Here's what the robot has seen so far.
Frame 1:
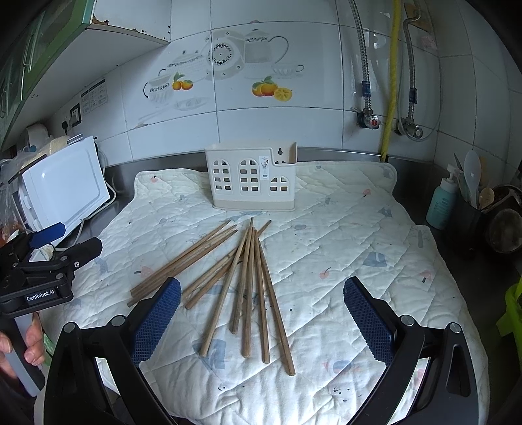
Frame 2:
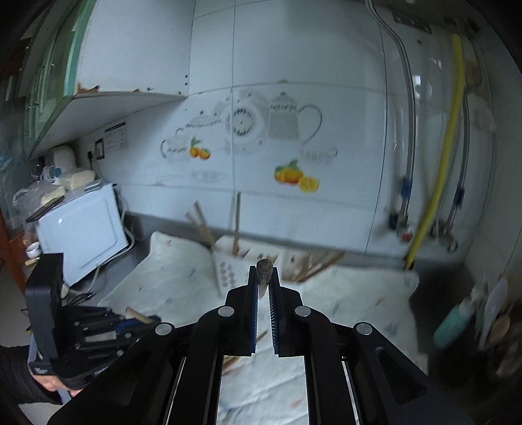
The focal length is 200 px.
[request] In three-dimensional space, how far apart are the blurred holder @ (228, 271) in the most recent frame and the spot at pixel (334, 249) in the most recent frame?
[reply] 0.248 meters
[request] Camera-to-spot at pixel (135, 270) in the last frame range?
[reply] 0.521 meters
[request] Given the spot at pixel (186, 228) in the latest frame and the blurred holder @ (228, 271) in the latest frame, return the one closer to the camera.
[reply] The blurred holder @ (228, 271) in the latest frame
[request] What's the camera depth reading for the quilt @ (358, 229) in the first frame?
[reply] 0.366 meters
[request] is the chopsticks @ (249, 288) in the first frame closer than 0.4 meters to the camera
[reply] Yes
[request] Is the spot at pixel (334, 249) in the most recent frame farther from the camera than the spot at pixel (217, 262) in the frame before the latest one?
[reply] Yes
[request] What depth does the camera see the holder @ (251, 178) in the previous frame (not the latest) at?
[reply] 0.410 meters
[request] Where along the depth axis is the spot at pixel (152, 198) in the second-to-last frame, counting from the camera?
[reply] 0.543 meters
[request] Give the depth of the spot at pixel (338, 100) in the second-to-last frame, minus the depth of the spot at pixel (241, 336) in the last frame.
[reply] 0.343 meters
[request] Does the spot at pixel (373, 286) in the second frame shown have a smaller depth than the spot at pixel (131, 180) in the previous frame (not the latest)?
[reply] Yes
